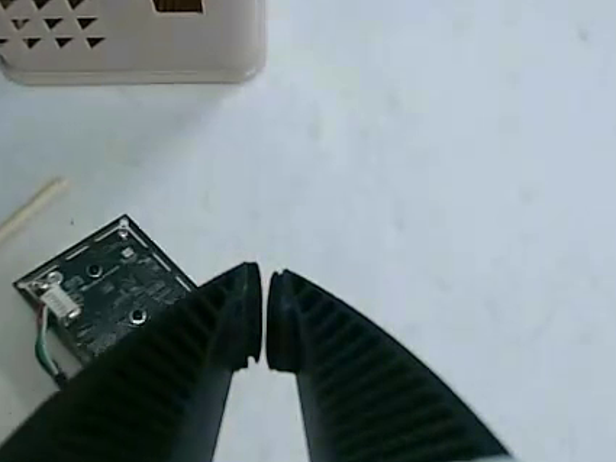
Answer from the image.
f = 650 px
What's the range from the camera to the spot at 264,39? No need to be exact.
36 centimetres
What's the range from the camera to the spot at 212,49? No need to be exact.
33 centimetres
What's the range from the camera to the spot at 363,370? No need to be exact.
11 centimetres
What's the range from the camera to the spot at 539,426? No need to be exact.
29 centimetres
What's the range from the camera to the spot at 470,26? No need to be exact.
37 centimetres
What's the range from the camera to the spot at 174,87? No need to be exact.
35 centimetres
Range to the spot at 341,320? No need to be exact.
12 centimetres
